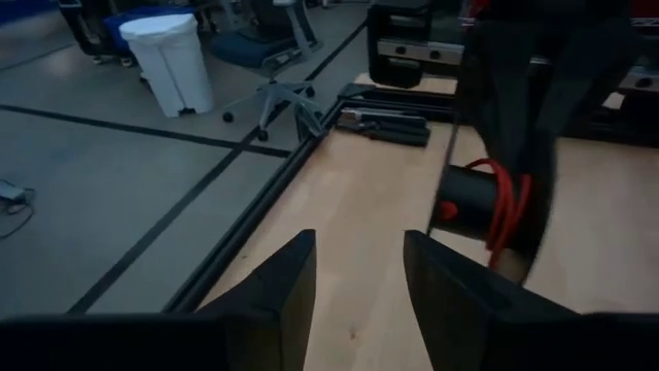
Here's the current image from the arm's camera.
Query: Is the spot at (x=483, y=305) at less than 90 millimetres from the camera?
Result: Yes
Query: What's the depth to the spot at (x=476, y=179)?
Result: 134 millimetres
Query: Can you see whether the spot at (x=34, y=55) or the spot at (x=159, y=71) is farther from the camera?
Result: The spot at (x=34, y=55)
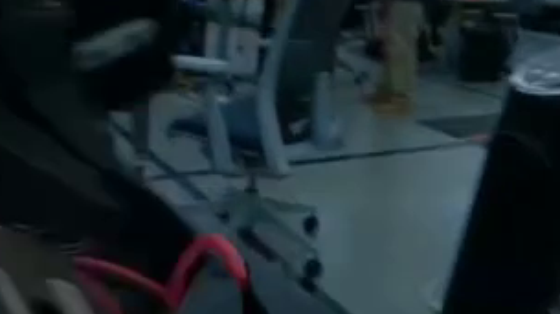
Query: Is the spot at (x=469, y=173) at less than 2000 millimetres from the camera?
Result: No
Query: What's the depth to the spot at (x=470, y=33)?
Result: 5561 millimetres
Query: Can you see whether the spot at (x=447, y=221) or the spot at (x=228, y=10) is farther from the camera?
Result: The spot at (x=228, y=10)
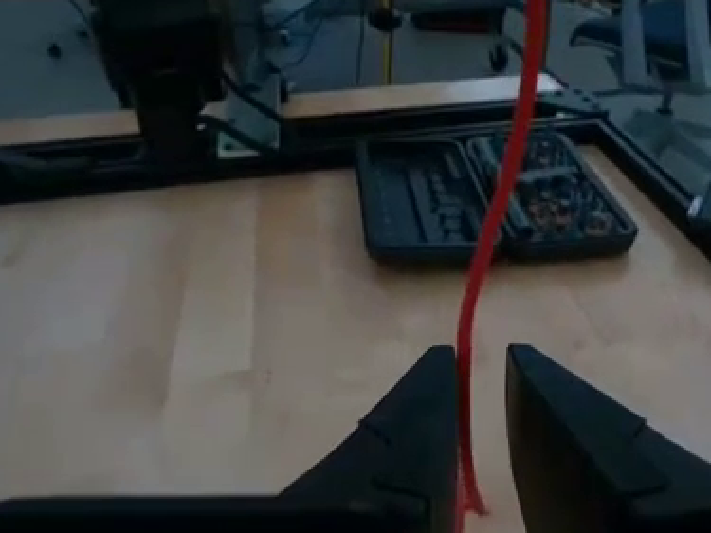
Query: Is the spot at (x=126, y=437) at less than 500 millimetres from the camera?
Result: Yes
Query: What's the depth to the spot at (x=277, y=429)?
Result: 308 millimetres
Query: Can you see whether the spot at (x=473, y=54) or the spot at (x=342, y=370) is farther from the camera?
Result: The spot at (x=473, y=54)
